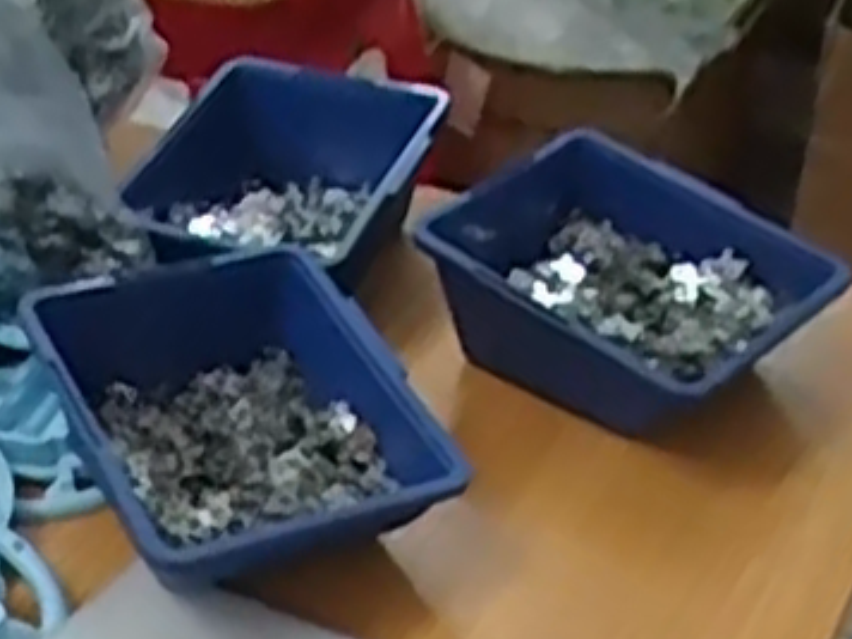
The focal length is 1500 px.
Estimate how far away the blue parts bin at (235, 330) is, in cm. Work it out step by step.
Endpoints: (179, 262), (308, 555)
True size ≈ 11.7 cm
Size in the image = √((308 − 179)² + (555 − 262)²) = 320 px
Distance from the camera = focal length × true size ÷ size in the image = 1500 × 11.7 ÷ 320 = 54.8 cm
